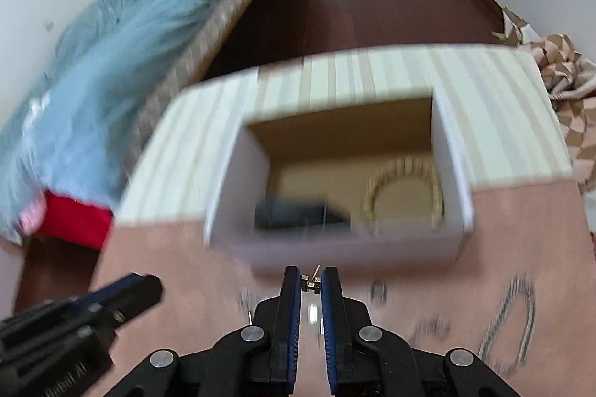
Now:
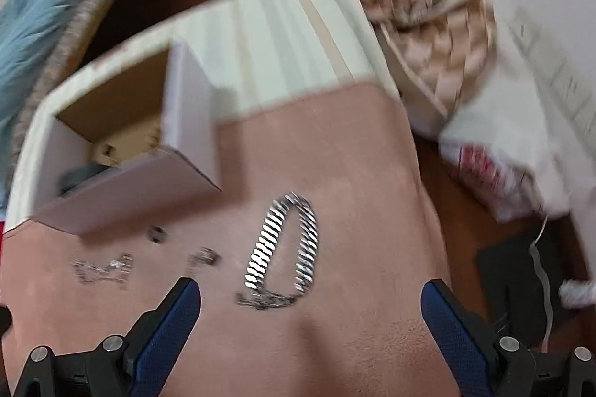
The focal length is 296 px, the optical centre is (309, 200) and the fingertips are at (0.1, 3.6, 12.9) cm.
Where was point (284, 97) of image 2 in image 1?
[510, 179]
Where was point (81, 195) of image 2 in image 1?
[330, 246]
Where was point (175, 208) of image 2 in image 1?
[400, 268]
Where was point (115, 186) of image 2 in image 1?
[374, 245]
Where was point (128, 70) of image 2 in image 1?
[369, 105]
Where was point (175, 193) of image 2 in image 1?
[411, 257]
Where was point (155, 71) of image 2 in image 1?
[390, 114]
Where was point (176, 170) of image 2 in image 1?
[447, 242]
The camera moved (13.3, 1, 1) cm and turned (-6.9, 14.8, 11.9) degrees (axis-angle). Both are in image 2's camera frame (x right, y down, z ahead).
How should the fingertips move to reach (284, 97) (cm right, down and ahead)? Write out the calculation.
Same point in image 1: (510, 179)
Lens distortion: too large to triangulate
Estimated depth: about 24.8 cm
Right of the camera: about -2.2 cm
Down from the camera: about -9.1 cm
Offset = (right, down, depth) - fingertips = (-2.2, -9.1, 24.8) - (0.1, 3.6, 12.9) = (-2.3, -12.7, 11.9) cm
Between the fingers? no
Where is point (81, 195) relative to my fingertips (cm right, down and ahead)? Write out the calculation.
Same point in image 1: (330, 246)
Lens distortion: too large to triangulate
Estimated depth: about 17.3 cm
Right of the camera: about -17.2 cm
Down from the camera: about -0.4 cm
Offset = (right, down, depth) - fingertips = (-17.2, -0.4, 17.3) - (0.1, 3.6, 12.9) = (-17.3, -4.0, 4.4) cm
Between the fingers? no
